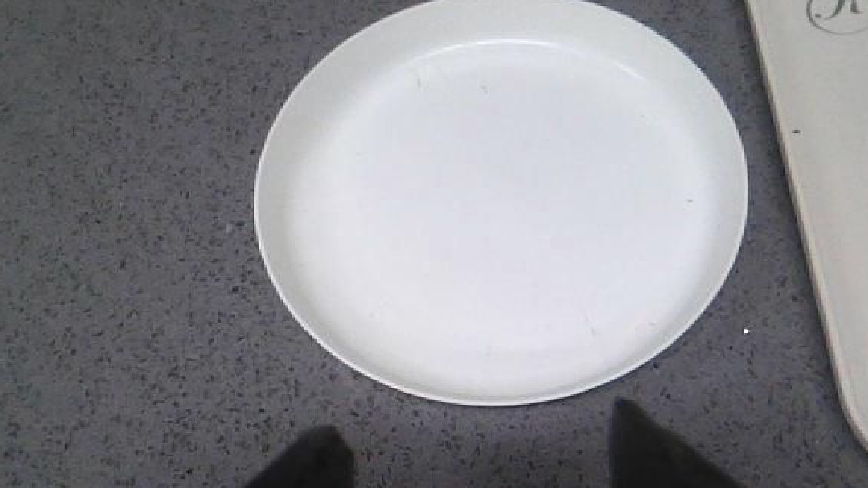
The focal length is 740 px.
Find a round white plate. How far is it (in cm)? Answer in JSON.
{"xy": [502, 181], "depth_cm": 30.3}
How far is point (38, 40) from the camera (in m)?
0.358
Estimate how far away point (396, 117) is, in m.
0.321
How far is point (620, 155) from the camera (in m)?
0.302
